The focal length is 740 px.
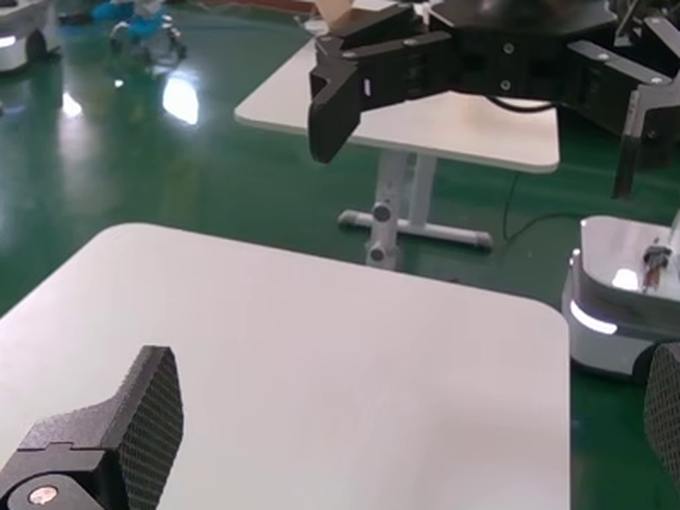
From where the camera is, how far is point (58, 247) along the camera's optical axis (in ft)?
7.614

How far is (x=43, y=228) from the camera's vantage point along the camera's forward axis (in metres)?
2.413

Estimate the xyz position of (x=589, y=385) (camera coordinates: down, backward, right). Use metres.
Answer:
(0.364, -2.019, 0.694)

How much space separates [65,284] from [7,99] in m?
2.873

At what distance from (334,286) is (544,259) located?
5.956ft

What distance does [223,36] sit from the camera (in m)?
4.488

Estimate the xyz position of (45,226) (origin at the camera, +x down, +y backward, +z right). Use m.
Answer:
(-0.086, -2.415, -0.946)

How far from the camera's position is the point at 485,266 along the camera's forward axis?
8.115 feet

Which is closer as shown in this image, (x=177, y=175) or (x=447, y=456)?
(x=447, y=456)

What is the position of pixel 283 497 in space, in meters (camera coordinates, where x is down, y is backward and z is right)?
(0.199, -0.592, -0.047)

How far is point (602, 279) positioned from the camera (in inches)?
73.81

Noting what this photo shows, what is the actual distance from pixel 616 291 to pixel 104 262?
138.0 cm

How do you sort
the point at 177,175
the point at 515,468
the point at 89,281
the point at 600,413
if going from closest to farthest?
the point at 515,468
the point at 89,281
the point at 600,413
the point at 177,175

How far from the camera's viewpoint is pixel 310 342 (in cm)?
77.9

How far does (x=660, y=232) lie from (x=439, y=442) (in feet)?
5.510

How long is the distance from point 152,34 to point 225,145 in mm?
1211

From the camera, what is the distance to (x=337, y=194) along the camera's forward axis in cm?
276.9

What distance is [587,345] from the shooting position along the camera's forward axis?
1968 mm

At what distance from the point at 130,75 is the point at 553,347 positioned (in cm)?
339.3

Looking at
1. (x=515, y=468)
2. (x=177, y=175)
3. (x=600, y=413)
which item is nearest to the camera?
(x=515, y=468)

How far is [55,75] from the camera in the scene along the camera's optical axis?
3.693 meters

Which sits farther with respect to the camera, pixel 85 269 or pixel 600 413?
pixel 600 413

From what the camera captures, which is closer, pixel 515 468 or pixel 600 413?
pixel 515 468
